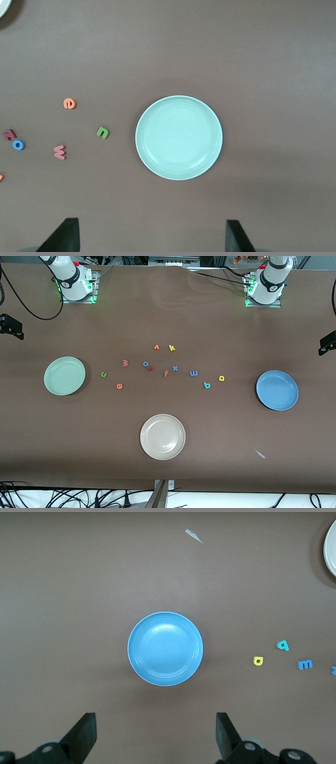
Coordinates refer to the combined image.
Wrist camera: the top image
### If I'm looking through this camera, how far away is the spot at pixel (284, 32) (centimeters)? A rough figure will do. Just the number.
54

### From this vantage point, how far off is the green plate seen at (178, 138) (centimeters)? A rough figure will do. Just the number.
59

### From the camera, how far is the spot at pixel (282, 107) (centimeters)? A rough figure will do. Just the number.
57

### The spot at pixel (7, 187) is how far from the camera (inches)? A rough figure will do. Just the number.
25

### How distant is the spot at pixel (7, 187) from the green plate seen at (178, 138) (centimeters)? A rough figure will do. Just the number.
45

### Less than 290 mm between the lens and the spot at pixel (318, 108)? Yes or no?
No

